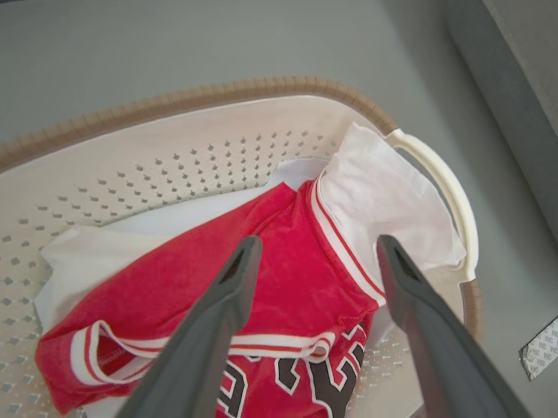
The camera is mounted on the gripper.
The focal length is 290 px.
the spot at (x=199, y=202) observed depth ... 270mm
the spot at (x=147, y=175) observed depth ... 217mm
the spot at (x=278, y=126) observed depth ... 217mm
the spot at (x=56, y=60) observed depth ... 326mm
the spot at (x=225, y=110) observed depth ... 190mm
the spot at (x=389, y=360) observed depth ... 209mm
